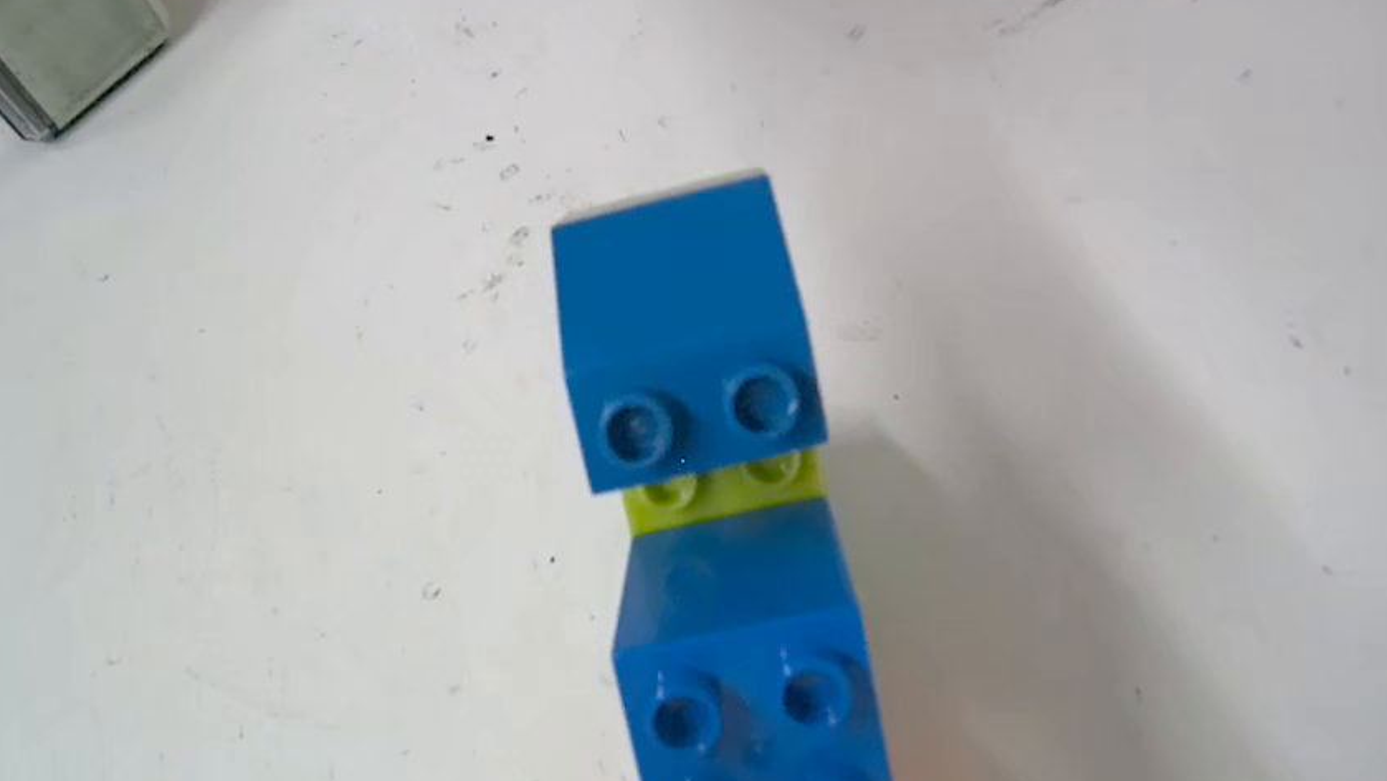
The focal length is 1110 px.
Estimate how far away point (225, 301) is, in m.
0.305
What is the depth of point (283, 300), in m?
0.300
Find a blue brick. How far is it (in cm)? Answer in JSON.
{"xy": [767, 651], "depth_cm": 13.9}
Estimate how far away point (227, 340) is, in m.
0.298
